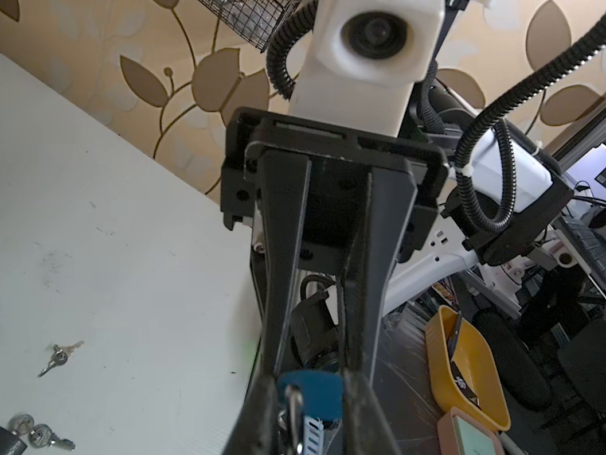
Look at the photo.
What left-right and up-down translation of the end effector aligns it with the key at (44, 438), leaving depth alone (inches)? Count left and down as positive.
(+9.9, +11.1)
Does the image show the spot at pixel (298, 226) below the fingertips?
no
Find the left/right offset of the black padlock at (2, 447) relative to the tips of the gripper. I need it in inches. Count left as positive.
+10.5
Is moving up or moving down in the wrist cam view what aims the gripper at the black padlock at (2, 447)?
down
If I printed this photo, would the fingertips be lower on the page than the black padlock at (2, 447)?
no
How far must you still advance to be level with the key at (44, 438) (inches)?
6.3
